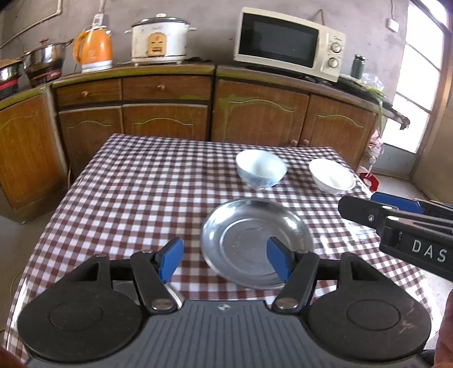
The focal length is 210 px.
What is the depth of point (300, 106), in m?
0.769
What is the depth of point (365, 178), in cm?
116.8
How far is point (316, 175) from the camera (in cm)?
53.7
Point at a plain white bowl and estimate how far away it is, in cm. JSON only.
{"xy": [331, 175], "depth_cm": 60.6}
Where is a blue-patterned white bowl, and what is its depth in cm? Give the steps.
Position in the image: (260, 168)
Opposite edges: (236, 169), (287, 169)
Size in the image = 287 − 236 = 51 px
Actual size ≈ 13.0 cm
Depth = focal length × actual size ÷ size in the image = 210 × 13.0 ÷ 51 = 53.5 cm
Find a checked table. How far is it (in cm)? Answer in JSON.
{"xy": [141, 184], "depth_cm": 50.0}
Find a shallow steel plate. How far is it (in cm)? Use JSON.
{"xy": [256, 243], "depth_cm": 39.5}
